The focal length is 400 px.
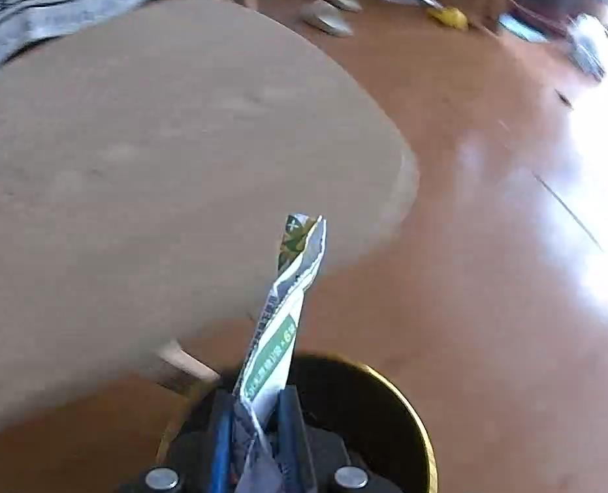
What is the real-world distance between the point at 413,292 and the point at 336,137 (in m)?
0.499

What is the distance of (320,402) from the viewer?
1.382ft

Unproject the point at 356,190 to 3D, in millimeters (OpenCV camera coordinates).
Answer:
(29, -32, 222)

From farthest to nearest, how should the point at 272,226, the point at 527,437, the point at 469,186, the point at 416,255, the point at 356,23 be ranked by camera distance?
the point at 356,23, the point at 469,186, the point at 416,255, the point at 527,437, the point at 272,226

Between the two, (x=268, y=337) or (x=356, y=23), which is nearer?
(x=268, y=337)

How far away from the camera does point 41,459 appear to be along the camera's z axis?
0.484 m

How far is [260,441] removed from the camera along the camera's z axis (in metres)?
0.103

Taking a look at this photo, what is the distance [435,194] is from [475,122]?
14.58 inches

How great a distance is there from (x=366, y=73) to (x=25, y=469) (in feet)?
4.381

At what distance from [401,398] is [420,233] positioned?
50.2 centimetres

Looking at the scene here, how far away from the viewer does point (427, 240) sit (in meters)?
0.767

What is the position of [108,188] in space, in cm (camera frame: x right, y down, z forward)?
(-12.1, -4.0, 22.9)

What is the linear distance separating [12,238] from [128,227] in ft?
0.293

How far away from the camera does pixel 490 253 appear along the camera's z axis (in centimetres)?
75.2

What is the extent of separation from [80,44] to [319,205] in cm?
41.9

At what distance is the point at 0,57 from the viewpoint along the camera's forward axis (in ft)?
2.398

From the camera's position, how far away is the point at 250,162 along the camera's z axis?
237 millimetres

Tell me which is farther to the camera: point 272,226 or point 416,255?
point 416,255

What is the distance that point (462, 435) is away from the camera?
0.539 metres

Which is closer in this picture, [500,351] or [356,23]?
[500,351]

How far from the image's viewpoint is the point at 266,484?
0.329 ft

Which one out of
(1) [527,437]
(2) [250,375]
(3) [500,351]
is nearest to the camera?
(2) [250,375]

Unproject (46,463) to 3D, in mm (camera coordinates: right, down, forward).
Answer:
(-416, 345, 480)
